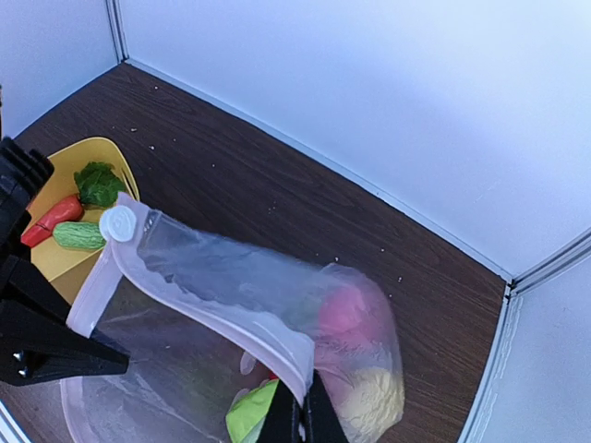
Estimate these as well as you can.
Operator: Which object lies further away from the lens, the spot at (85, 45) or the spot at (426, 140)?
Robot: The spot at (85, 45).
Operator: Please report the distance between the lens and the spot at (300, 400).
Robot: Around 75 mm.
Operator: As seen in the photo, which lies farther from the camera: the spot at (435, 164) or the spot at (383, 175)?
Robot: The spot at (383, 175).
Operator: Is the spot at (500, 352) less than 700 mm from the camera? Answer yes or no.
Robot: Yes.
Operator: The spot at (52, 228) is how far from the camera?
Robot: Around 411 mm.
